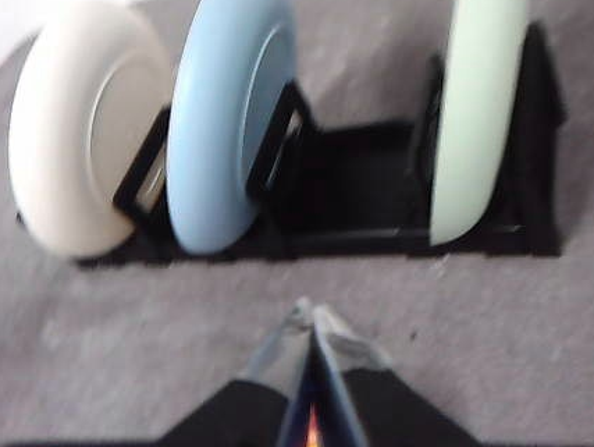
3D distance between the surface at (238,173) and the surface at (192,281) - 5.5 inches
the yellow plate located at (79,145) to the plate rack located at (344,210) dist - 7.4 inches
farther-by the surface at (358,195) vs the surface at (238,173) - 2.9 inches
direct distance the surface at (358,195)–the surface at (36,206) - 8.6 inches
